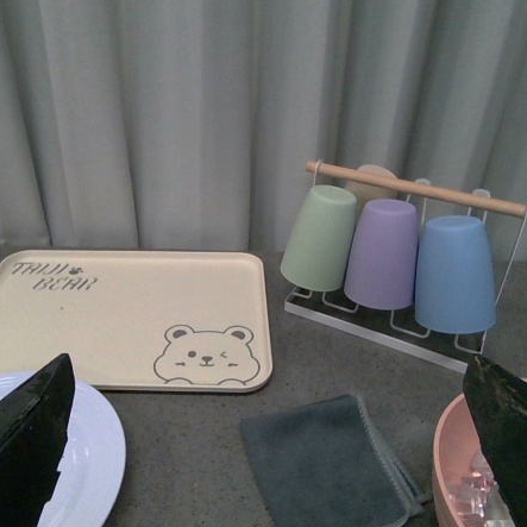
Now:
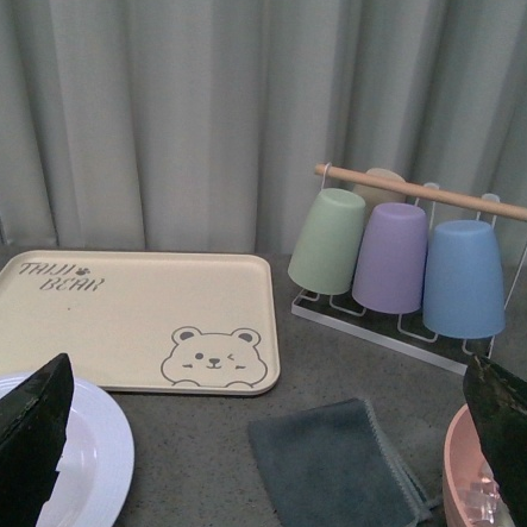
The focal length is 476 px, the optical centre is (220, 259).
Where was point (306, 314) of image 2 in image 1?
[299, 311]
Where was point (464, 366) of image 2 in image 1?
[460, 363]
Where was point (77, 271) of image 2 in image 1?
[70, 271]
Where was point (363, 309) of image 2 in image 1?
[355, 306]
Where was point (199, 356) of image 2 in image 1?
[191, 354]
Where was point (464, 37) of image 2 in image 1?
[454, 33]
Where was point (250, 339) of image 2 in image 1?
[243, 337]
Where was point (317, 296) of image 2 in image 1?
[309, 293]
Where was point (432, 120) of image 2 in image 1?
[423, 116]
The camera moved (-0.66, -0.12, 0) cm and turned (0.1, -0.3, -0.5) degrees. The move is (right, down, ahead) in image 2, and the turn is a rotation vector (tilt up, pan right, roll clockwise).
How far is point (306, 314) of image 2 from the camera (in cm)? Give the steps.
Match in image 1: (299, 311)
Lens distortion: small
Without the rotation = (299, 311) rotated by (-0.1, 0.3, 0.5) degrees = (301, 313)
Disparity in x = 301 - 306 = -5 px, too small to triangulate
Depth ≈ 61.4 cm
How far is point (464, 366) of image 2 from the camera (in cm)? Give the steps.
Match in image 1: (460, 363)
Lens distortion: small
Without the rotation = (460, 363) rotated by (-0.1, 0.3, 0.5) degrees = (462, 366)
Disparity in x = 462 - 464 = -2 px, too small to triangulate
Depth ≈ 51.9 cm
